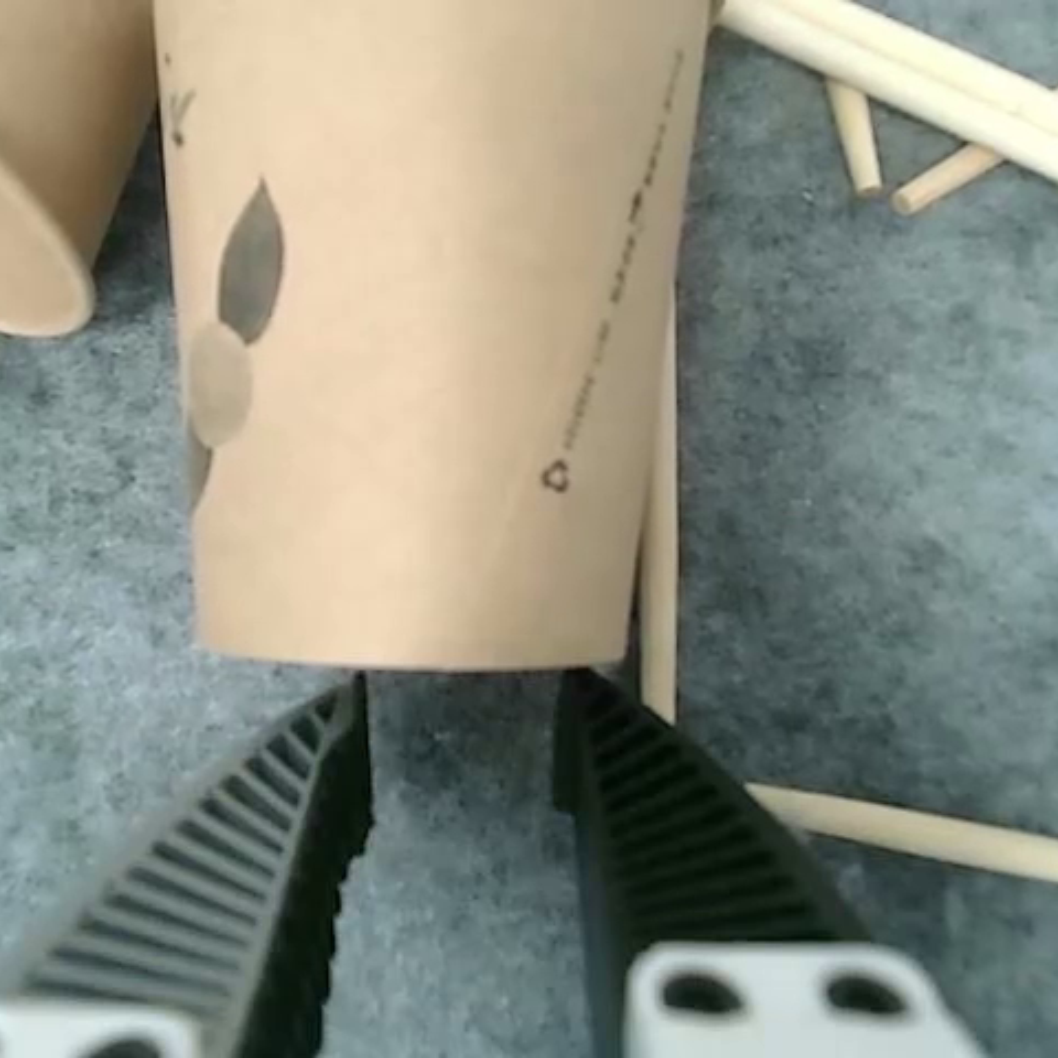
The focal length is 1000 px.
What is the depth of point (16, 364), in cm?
14.5
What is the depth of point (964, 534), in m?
0.125
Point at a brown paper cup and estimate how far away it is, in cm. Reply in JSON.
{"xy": [426, 192], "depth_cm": 8.5}
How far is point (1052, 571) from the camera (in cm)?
12.3
